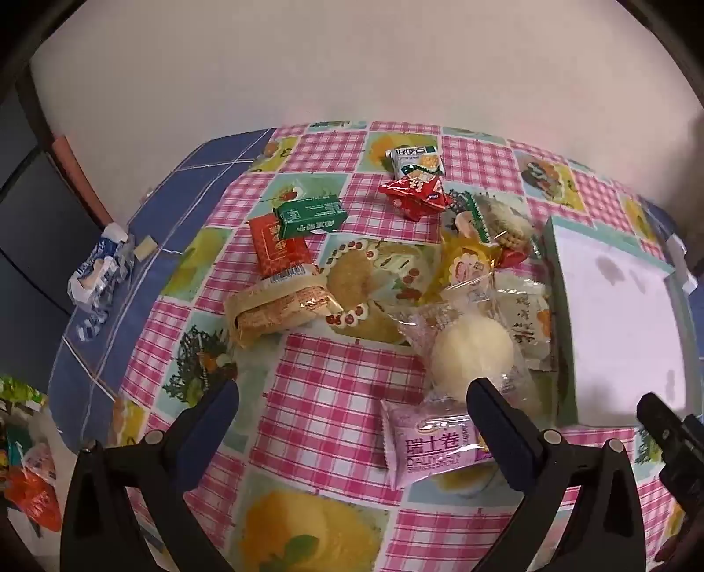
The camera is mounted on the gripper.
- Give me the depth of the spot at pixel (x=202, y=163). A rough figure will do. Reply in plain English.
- Looks like 46cm.
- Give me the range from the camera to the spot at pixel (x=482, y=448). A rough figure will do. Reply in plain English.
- 14cm.
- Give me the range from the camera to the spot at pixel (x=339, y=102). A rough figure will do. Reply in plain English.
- About 40cm.
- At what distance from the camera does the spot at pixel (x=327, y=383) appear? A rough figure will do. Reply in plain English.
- The spot at pixel (x=327, y=383) sits about 21cm away.
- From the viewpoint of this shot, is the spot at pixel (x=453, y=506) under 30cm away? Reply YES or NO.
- YES
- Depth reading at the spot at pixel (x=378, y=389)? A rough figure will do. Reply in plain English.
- About 20cm from the camera.
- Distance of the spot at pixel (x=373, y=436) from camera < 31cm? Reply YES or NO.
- YES
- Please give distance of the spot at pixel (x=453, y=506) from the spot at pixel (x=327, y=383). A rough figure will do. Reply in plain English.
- About 14cm.
